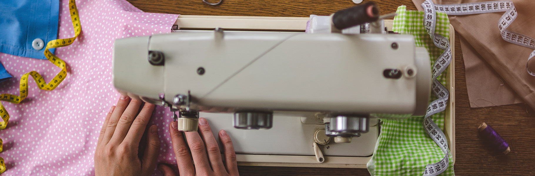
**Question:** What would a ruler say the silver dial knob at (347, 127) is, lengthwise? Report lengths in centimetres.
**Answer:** 4.6

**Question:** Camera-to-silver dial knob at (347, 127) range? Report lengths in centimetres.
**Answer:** 35.3

